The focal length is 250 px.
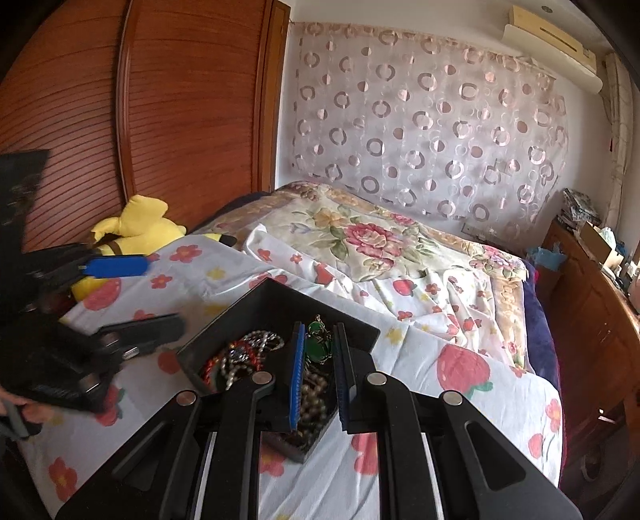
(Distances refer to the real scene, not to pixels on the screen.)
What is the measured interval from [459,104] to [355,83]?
81.5 centimetres

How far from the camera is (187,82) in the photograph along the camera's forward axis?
614mm

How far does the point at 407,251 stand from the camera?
3.192ft

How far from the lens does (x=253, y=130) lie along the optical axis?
1.069m

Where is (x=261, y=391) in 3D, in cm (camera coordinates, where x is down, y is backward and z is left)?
(4.0, -7.3, 1.9)

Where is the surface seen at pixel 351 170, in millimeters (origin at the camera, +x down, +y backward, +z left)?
(-833, -1940, -273)

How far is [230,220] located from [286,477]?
93.9 centimetres

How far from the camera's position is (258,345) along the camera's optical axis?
0.227 metres

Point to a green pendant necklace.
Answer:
(319,348)

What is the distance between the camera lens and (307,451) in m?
0.124

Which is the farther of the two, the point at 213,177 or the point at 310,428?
the point at 213,177

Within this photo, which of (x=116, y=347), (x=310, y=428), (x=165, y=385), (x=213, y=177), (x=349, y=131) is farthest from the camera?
(x=349, y=131)

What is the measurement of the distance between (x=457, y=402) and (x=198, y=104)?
3.546 ft

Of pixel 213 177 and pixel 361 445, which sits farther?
pixel 213 177

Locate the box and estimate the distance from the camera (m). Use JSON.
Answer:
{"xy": [280, 296], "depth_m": 0.248}

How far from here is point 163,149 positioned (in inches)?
26.87

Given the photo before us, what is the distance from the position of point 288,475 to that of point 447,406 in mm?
164

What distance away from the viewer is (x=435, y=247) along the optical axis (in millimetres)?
1029

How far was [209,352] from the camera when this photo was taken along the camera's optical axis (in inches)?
7.94

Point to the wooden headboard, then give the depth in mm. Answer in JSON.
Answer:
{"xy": [180, 120], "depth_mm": 689}
